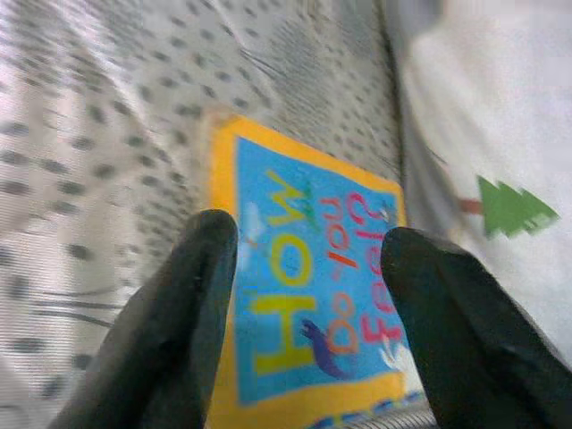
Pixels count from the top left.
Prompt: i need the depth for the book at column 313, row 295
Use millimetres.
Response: Around 186 mm

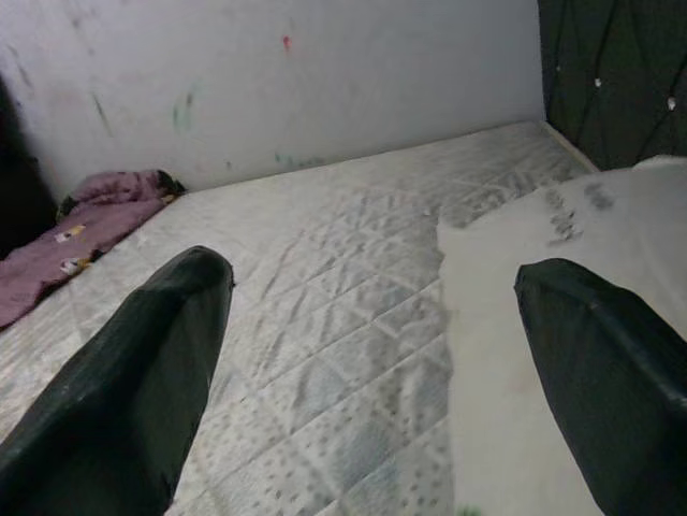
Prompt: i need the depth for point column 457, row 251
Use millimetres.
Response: Around 582 mm

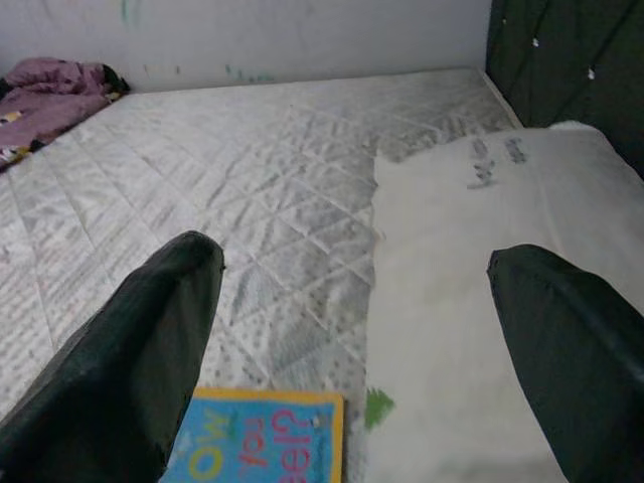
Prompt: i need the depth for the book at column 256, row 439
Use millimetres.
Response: Around 419 mm

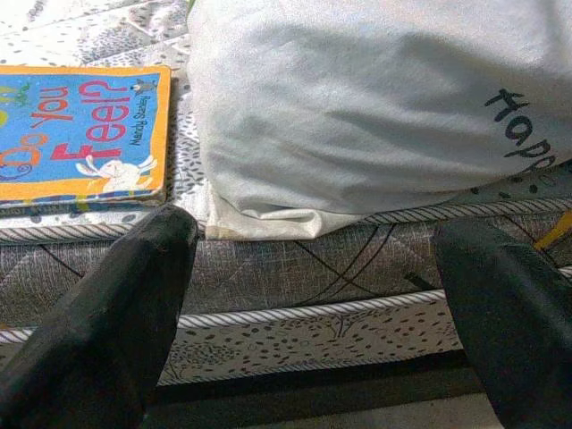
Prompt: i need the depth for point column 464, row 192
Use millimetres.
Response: Around 241 mm

